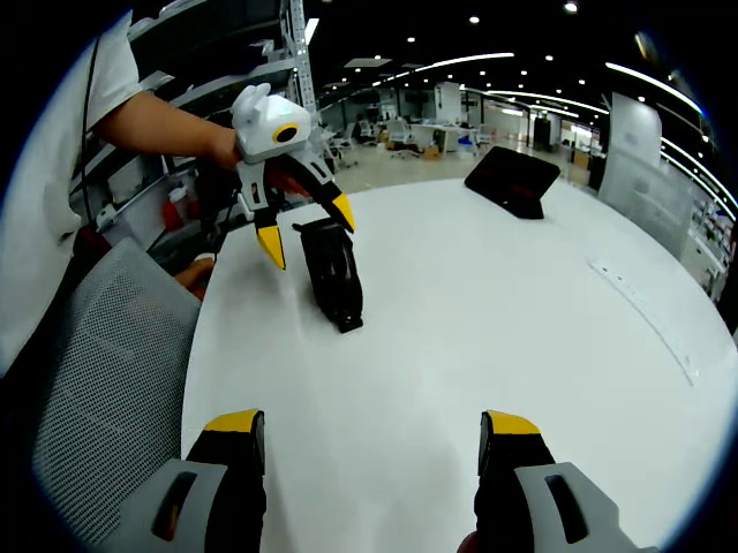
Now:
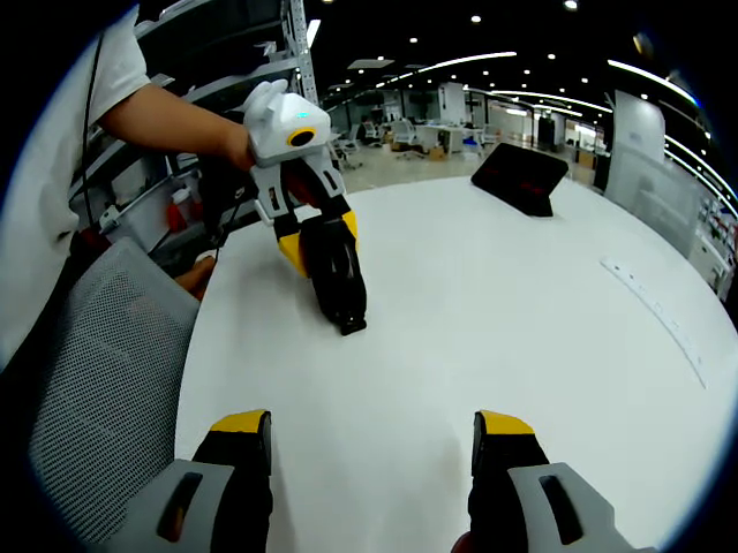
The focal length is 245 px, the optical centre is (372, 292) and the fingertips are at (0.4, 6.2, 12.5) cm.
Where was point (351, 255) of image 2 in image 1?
[348, 257]
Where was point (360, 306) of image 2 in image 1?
[357, 306]
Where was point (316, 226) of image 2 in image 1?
[315, 230]
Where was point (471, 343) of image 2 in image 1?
[463, 345]
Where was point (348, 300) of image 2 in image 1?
[345, 299]
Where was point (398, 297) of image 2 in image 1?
[392, 297]
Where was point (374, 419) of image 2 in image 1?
[371, 416]
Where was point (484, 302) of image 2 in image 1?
[475, 303]
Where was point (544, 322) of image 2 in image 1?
[533, 322]
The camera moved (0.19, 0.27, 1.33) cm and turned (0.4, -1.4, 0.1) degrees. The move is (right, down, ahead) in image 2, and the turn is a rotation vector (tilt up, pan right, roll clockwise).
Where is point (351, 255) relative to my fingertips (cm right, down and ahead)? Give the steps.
In image 1: (348, 257)
Lens distortion: small
With the camera's turn undone = (348, 257) rotated by (-0.4, 1.4, -0.1) degrees = (354, 259)
Parallax in y = 259 - 255 = 4 px, too small to triangulate
Depth by eye ~ 21.4 cm
Right of the camera = (x - centre x) * depth / focal length = (351 - 372) * 21.4 / 245 = -1.8 cm
Down from the camera = (y - centre y) * depth / focal length = (255 - 292) * 21.4 / 245 = -3.2 cm
From the fingertips = (right, down, depth) - fingertips = (-1.8, -3.2, 21.4) - (0.4, 6.2, 12.5) = (-2.2, -9.4, 8.9) cm
Is that point where the fingertips would close? no
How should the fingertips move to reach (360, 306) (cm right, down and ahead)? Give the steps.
In image 1: (357, 306)
Lens distortion: small
With the camera's turn undone = (357, 306) rotated by (-0.4, 1.4, -0.1) degrees = (363, 308)
Parallax in x = 363 - 360 = 3 px, too small to triangulate
Depth by eye ~ 22.0 cm
Right of the camera = (x - centre x) * depth / focal length = (360 - 372) * 22.0 / 245 = -1.1 cm
Down from the camera = (y - centre y) * depth / focal length = (306 - 292) * 22.0 / 245 = 1.3 cm
From the fingertips = (right, down, depth) - fingertips = (-1.1, 1.3, 22.0) - (0.4, 6.2, 12.5) = (-1.5, -4.9, 9.5) cm
Is that point where the fingertips would close? no
